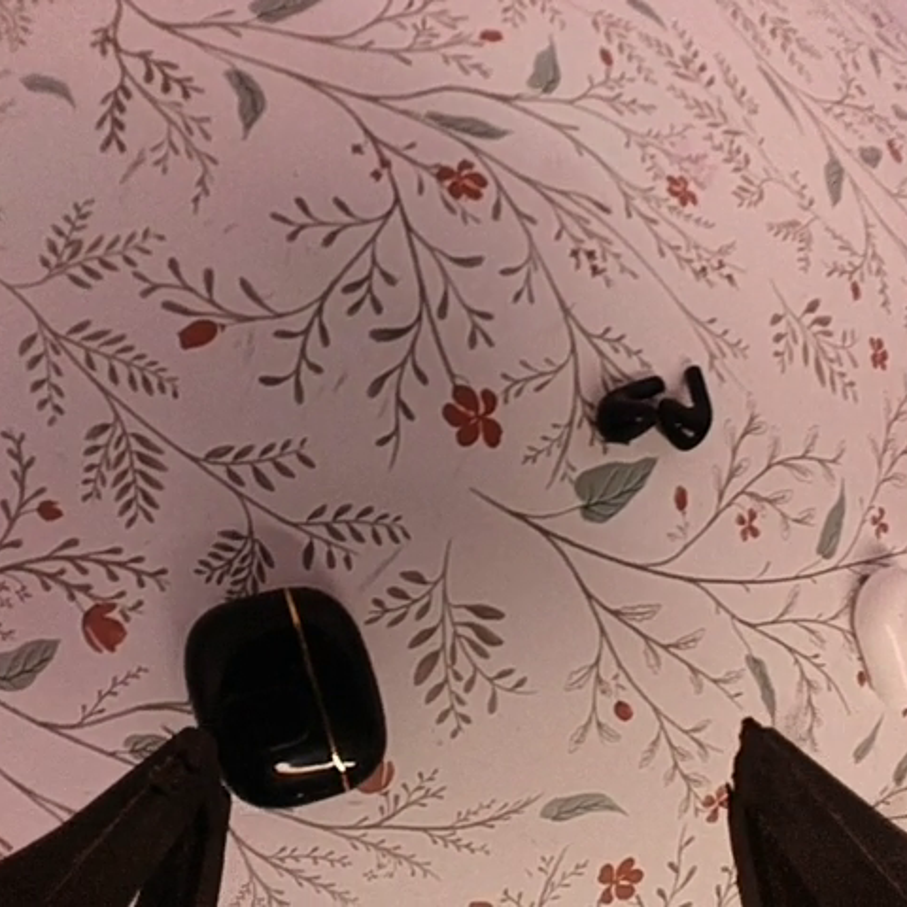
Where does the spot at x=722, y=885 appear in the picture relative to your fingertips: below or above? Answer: below
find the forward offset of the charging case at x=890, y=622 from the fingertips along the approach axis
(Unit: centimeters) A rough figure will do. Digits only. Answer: 10
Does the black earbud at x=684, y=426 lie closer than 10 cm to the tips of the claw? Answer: no
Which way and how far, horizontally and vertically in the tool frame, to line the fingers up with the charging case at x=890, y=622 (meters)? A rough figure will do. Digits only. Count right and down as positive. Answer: [0.16, 0.07]
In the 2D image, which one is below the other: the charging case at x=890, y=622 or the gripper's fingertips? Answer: the gripper's fingertips
